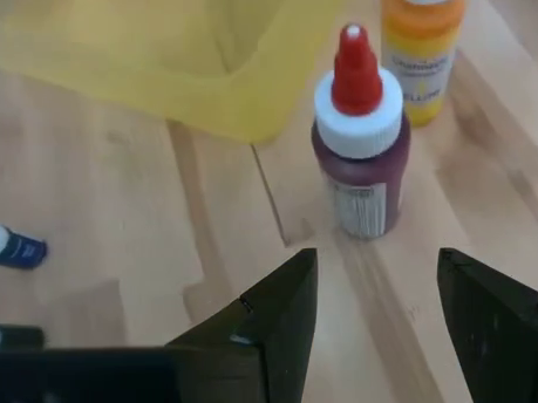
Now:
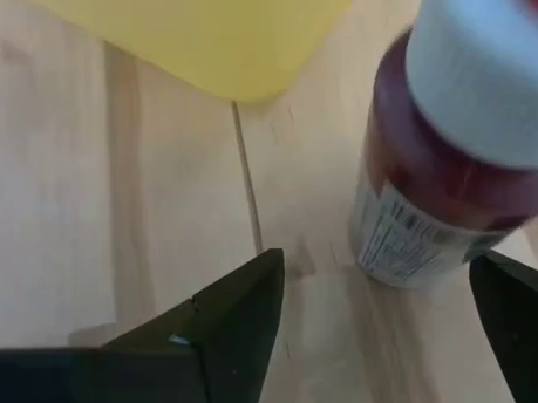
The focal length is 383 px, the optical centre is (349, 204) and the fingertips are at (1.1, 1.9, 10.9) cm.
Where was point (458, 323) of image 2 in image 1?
[406, 252]
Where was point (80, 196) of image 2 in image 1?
[169, 215]
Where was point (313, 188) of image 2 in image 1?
[306, 186]
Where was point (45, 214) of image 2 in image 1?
[150, 228]
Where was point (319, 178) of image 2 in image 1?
[309, 179]
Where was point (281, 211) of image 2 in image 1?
[289, 203]
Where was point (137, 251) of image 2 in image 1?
[209, 240]
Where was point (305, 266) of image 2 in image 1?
[308, 232]
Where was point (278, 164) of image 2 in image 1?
[283, 175]
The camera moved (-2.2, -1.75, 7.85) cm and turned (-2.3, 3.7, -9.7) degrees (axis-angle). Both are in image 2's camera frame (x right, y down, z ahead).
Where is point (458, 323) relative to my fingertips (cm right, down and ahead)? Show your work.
Same point in image 1: (406, 252)
Lens distortion: small
Without the rotation = (406, 252) rotated by (2.3, -3.7, 9.7) degrees = (373, 243)
Parallax in x = 373 - 458 = -85 px
Pixels from centre = 373 - 349 = 24 px
Depth = (focal length * move right - pixels from centre * move ahead) / parallax = (383 * (-2.2) - 24 * 7.85) / (-85) = (-842.6 - 188.4) / (-85) = -1031 / (-85) = 12.1 cm
Right of the camera = (x - centre x) * depth / focal length = (458 - 349) * 12.1 / 383 = 3.4 cm
Down from the camera = (y - centre y) * depth / focal length = (323 - 204) * 12.1 / 383 = 3.8 cm
Offset = (right, down, depth) - fingertips = (3.4, 3.8, 12.1) - (1.1, 1.9, 10.9) = (2.3, 1.9, 1.2) cm
Between the fingers? no
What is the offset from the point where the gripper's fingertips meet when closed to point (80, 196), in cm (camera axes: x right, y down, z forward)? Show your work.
Same point in image 1: (169, 215)
Lens distortion: small
Without the rotation = (169, 215) rotated by (2.3, -3.7, 9.7) degrees = (140, 166)
Parallax in x = 140 - 80 = 60 px
Pixels from centre = 140 - 349 = -209 px
Depth = (focal length * move right - pixels from centre * move ahead) / parallax = (383 * (-2.2) - (-209) * 7.85) / 60 = (-842.6 - (-1640.65)) / 60 = 798.05 / 60 = 13.3 cm
Right of the camera = (x - centre x) * depth / focal length = (80 - 349) * 13.3 / 383 = -9.3 cm
Down from the camera = (y - centre y) * depth / focal length = (196 - 204) * 13.3 / 383 = -0.3 cm
Offset = (right, down, depth) - fingertips = (-9.3, -0.3, 13.3) - (1.1, 1.9, 10.9) = (-10.4, -2.2, 2.4) cm
Between the fingers? no
